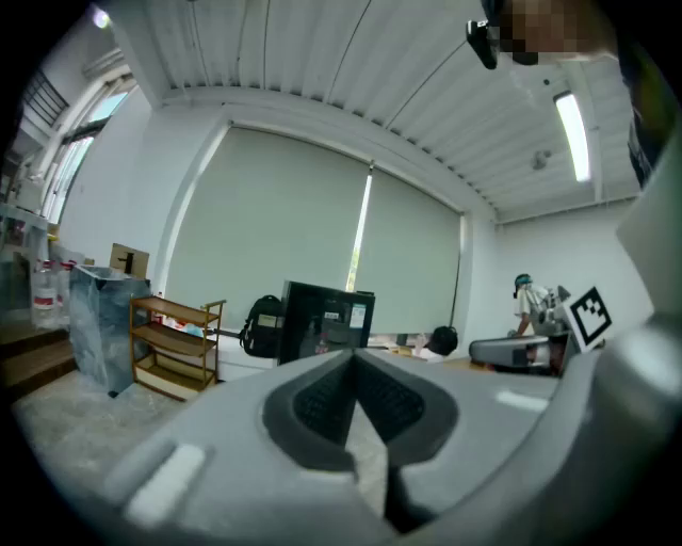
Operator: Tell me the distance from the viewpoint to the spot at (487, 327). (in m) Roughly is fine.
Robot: 2.5 m
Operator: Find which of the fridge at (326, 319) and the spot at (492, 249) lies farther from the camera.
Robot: The spot at (492, 249)
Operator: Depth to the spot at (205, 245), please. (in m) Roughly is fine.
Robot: 1.3 m
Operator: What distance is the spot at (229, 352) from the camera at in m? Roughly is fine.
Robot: 1.2 m
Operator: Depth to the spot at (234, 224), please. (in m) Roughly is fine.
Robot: 1.4 m
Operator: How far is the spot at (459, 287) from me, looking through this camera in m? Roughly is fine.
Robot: 2.4 m
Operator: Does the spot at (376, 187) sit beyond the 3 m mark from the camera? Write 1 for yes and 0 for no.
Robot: 0
